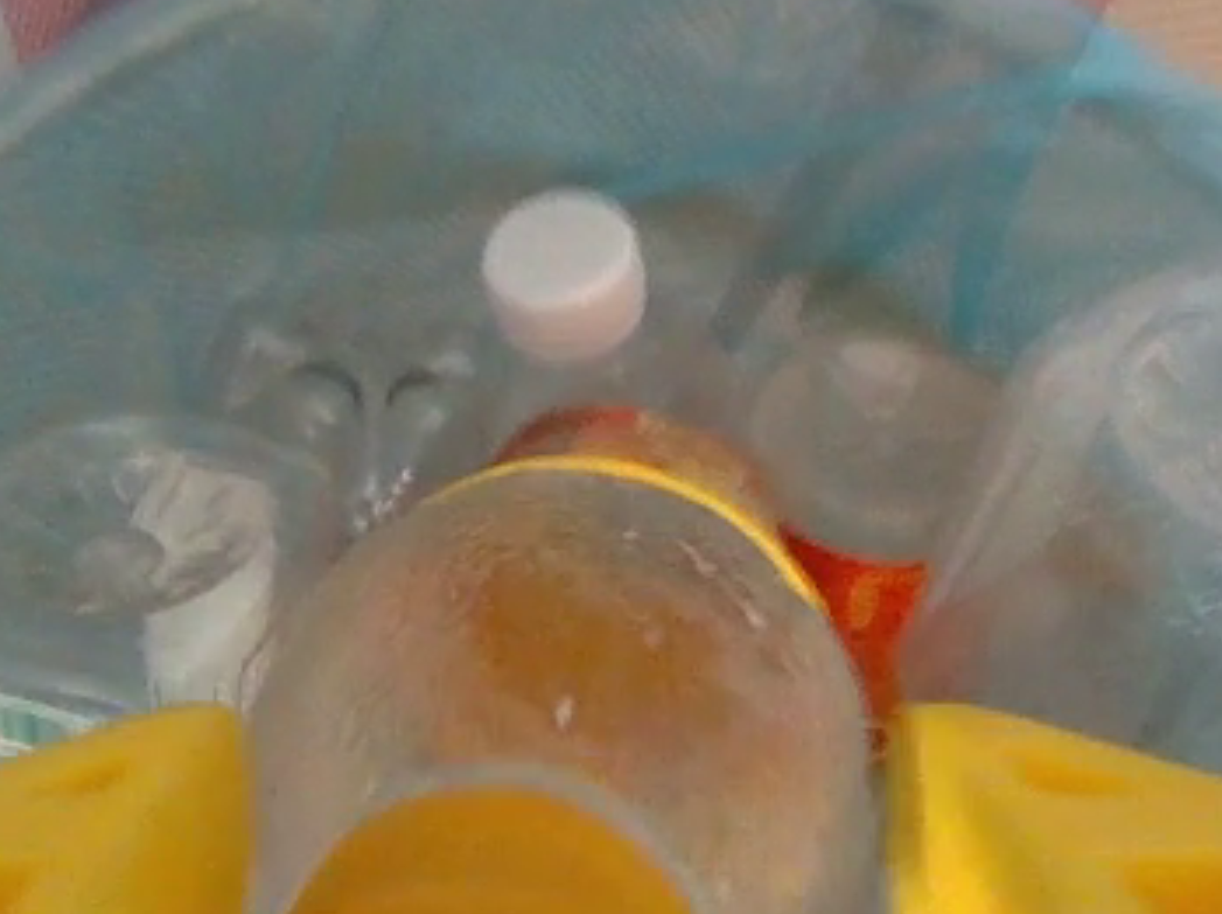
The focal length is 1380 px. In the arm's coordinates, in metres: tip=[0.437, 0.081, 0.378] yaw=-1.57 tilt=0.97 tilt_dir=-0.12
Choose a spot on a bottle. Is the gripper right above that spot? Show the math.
Bottle: at (558, 723)
Spot straight below the gripper: (569, 777)
Error right in the picture ≈ 0.001 m
Error up in the picture ≈ 0.006 m
Picture right, in the arm's axes = (cos(yaw), sin(yaw)) = (cos(-1.57), sin(-1.57)) = (0.001, -1.000)
Picture up, in the arm's axes = (-sin(yaw), cos(yaw)) = (1.000, 0.001)
Move = error right × picture right + error up × picture up = 0.001 × (0.001, -1.000) + 0.006 × (1.000, 0.001) = (0.006, -0.001) m
Goal = tip + move = (0.437, 0.081) + (0.006, -0.001) = (0.443, 0.080) m
Length of the move = √(0.006² + (-0.001)²) = 0.006 m
Lined up (within 0.02 m)? 0.006 < 0.02, so yes
